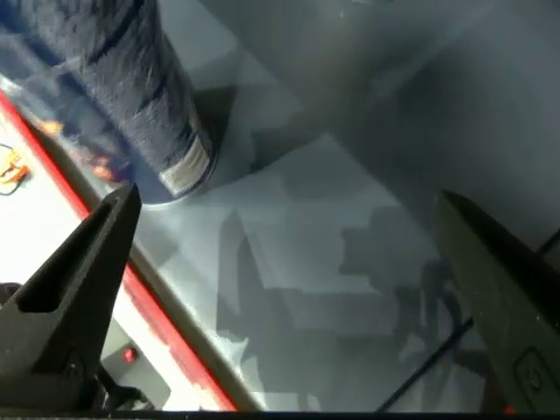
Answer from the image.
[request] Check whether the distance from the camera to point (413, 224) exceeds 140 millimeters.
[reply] Yes
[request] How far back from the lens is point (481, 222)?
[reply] 102 millimeters
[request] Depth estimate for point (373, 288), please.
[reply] 199 millimeters
